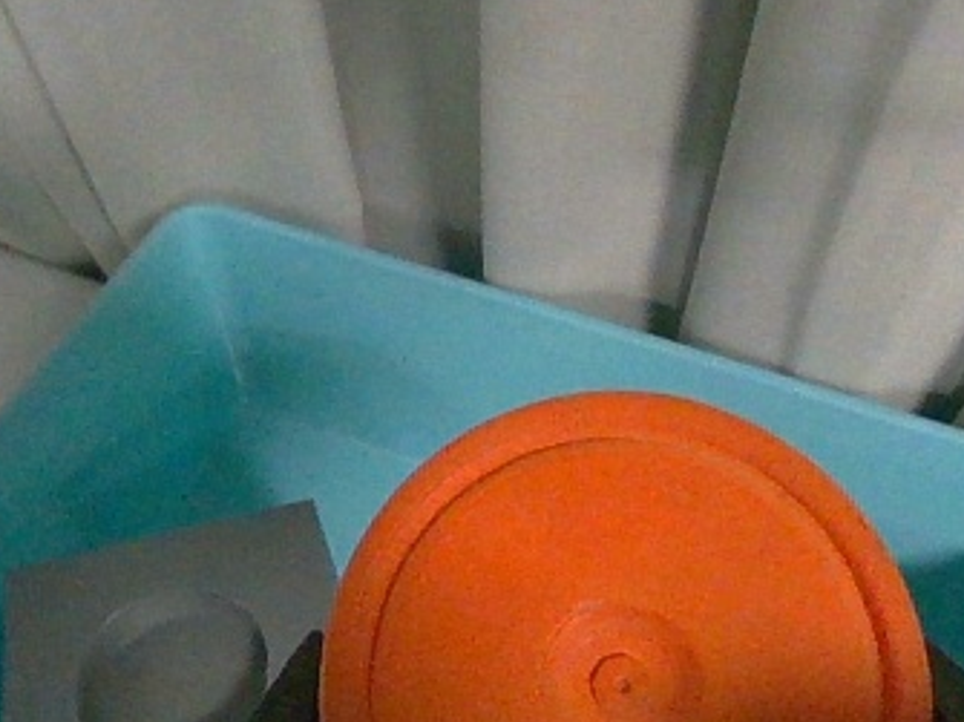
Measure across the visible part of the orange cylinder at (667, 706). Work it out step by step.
Physical span ~ 4.3 cm
Endpoints: (320, 706), (930, 706)
Apparent span = 930 - 320 = 610 px
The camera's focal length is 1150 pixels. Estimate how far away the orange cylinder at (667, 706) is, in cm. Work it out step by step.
Depth = focal length * physical span / apparent span = 1150 * 4.3 / 610 = 8.1 cm
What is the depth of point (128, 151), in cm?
39.9
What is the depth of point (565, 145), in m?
0.31
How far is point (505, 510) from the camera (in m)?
0.09
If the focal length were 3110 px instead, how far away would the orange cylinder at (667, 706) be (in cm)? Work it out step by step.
Depth = focal length * physical span / apparent span = 3110 * 4.3 / 610 = 21.9 cm
